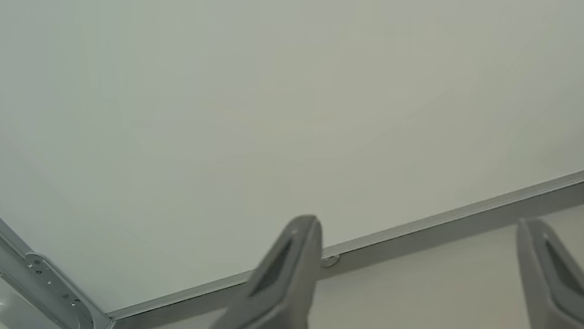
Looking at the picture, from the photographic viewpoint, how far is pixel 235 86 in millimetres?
678

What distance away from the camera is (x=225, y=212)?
2.594ft

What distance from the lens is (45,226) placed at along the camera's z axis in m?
0.85

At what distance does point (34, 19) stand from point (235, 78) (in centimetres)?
24.2

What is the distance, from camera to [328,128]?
690mm

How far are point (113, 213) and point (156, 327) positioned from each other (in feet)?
0.88

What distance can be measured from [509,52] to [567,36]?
0.07 meters

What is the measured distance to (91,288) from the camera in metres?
0.91

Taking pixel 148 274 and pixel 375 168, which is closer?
pixel 375 168

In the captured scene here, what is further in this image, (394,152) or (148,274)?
(148,274)

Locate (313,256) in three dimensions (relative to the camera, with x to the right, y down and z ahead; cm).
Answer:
(0.4, 1.9, 10.2)

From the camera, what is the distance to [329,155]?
28.04 inches

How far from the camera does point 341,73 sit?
0.65 meters

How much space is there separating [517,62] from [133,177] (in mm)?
566

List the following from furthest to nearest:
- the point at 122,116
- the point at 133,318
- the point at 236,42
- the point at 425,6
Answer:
the point at 133,318 > the point at 122,116 > the point at 236,42 > the point at 425,6

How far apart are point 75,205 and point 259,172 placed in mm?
290

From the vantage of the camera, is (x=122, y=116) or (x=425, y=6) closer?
(x=425, y=6)

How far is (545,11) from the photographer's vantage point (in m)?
0.56

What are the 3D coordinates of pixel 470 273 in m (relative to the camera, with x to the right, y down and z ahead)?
(0.271, 0.168, 0.709)

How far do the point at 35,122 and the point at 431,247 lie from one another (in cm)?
60.9

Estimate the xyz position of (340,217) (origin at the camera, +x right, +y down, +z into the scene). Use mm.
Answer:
(76, 83, 766)

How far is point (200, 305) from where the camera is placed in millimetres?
951

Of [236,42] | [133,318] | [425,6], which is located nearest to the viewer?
[425,6]
